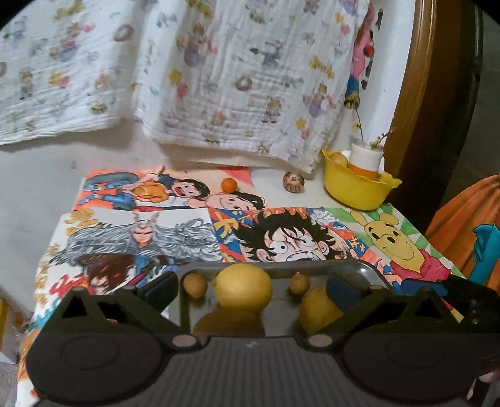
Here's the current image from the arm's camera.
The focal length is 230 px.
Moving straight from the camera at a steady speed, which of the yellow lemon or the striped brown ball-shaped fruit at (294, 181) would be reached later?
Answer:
the striped brown ball-shaped fruit
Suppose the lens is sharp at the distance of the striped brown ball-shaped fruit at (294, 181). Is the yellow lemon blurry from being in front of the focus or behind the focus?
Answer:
in front of the focus
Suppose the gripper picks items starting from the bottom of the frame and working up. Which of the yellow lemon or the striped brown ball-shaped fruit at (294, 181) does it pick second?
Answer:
the striped brown ball-shaped fruit
